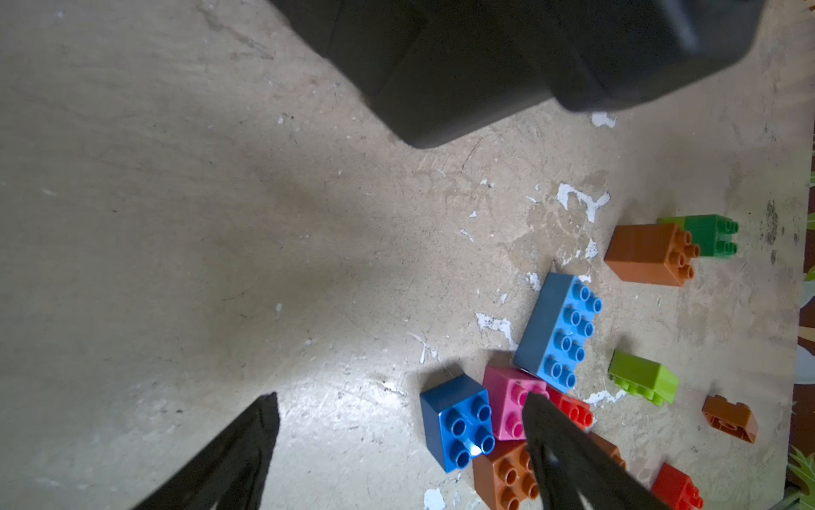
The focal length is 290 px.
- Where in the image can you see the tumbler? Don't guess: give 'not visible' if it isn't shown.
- not visible
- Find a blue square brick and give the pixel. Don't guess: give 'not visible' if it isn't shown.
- (456,419)
